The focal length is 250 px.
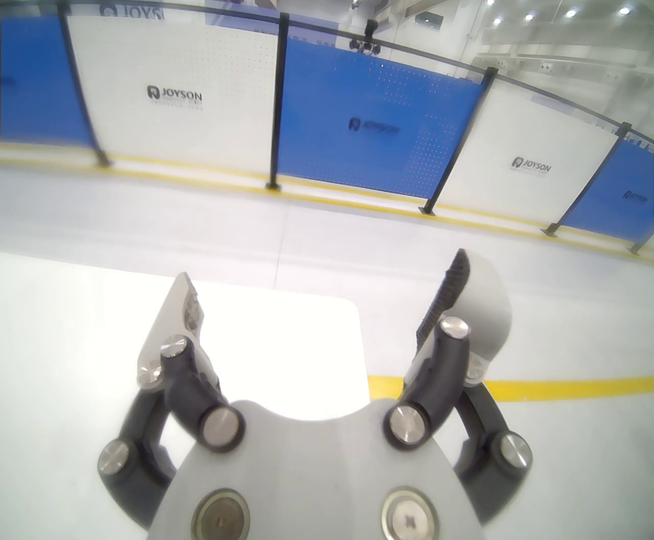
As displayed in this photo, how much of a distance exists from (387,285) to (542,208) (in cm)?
212.3

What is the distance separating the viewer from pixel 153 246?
1.409m

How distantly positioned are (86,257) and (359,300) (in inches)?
59.27

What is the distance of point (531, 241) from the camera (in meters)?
2.217

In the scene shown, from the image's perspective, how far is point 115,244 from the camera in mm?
1371

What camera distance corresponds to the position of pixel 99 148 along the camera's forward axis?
195.5 centimetres

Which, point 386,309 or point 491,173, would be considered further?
point 491,173

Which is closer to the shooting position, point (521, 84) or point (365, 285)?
point (365, 285)

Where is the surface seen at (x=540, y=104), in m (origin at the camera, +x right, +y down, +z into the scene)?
(1.678, -1.199, 1.767)

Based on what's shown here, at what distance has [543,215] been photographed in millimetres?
2411

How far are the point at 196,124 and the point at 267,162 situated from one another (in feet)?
1.977

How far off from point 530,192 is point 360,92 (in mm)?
1855

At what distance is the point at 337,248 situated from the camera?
1659 millimetres

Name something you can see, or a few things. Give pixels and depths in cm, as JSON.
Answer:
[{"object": "fence", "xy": [378, 123], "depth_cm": 187.0}]

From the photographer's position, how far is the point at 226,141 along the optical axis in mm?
1959

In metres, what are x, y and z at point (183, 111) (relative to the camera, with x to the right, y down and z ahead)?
(-1.054, -1.119, 1.800)

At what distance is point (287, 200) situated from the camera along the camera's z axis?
2.006 metres

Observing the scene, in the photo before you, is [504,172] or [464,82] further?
[504,172]
